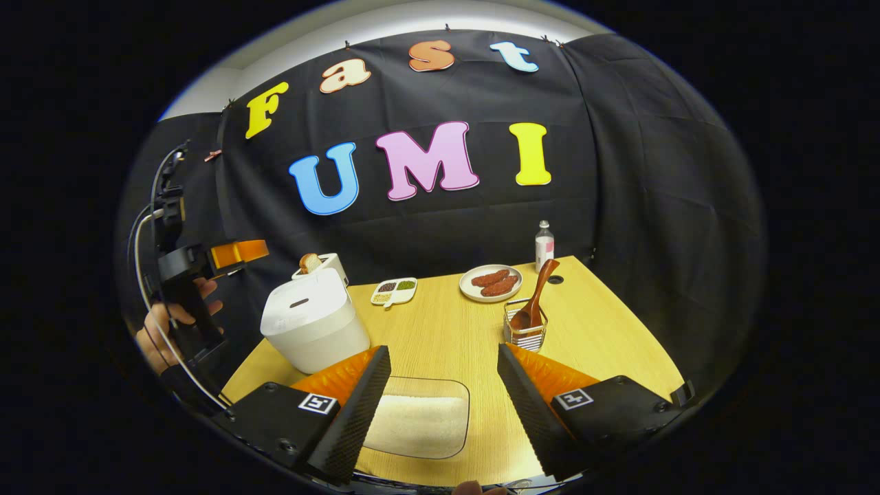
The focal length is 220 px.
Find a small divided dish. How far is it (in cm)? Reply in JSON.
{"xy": [394, 290], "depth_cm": 75.4}
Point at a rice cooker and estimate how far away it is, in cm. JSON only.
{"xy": [313, 326], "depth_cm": 35.0}
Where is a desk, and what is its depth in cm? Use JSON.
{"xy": [447, 330], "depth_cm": 52.5}
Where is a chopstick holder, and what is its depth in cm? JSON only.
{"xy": [526, 326], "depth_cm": 40.4}
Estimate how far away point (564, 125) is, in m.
0.695
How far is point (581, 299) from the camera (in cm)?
51.4
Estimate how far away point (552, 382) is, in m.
0.081
